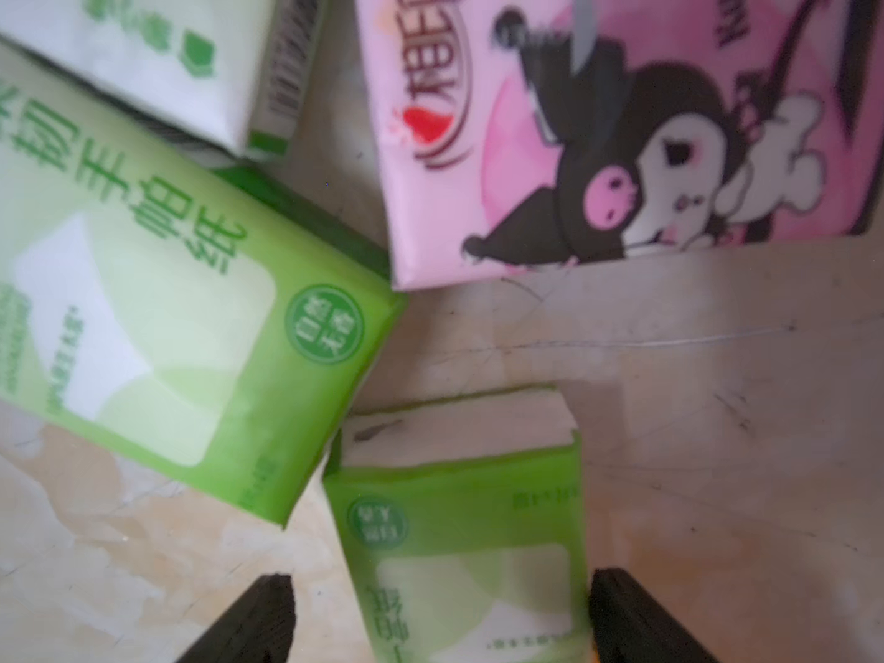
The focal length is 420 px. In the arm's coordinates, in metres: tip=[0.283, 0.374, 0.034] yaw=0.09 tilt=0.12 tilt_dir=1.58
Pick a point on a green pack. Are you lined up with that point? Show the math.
Green pack: pixel (464, 582)
Going straight down, the gripper lands at: (436, 607)
Offset right in the picture ~ 0.006 m
Offset up in the picture ~ 0.012 m
Picture right, in the arm's axes = (cos(yaw), sin(yaw)) = (cos(0.09), sin(0.09)) = (0.996, 0.090)
Picture up, in the arm's axes = (-sin(yaw), cos(yaw)) = (-0.090, 0.996)
Move = offset right * picture right + offset up * picture up = 0.006 * (0.996, 0.090) + 0.012 * (-0.090, 0.996) = (0.005, 0.012) m
New position = tip + move = (0.283, 0.374) + (0.005, 0.012) = (0.288, 0.386) m
Length of the move = sqrt(0.005**2 + 0.012**2) = 0.013 m
Lined up (within 0.02 m)? 0.013 < 0.02, so yes
